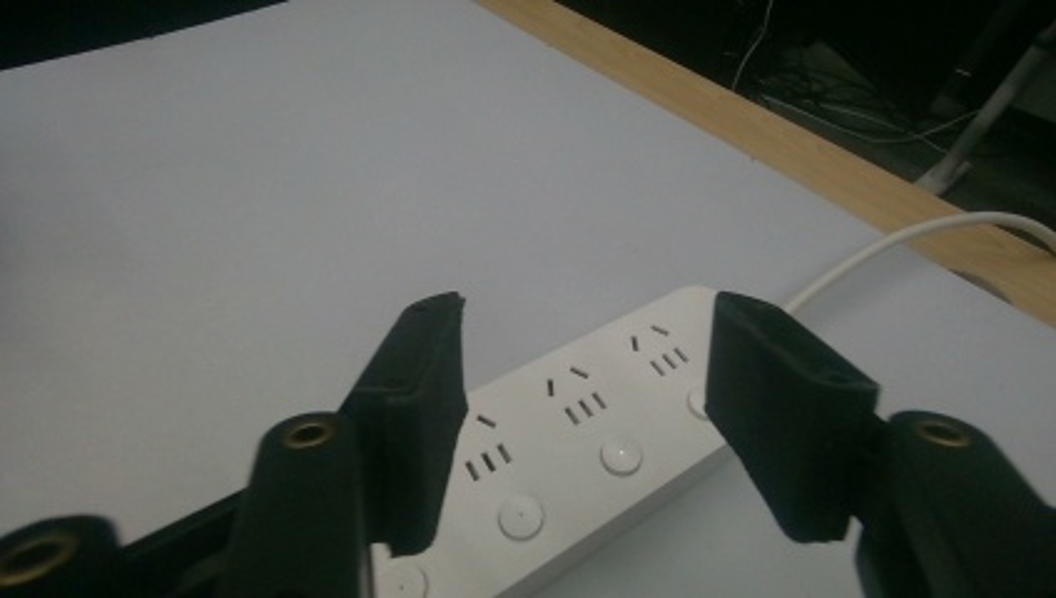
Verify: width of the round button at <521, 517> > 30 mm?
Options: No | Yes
No
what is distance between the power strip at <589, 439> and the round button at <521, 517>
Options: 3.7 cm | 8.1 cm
3.7 cm
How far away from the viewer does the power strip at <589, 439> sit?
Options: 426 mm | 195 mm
195 mm
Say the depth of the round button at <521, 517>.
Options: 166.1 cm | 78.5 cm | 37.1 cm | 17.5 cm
17.5 cm
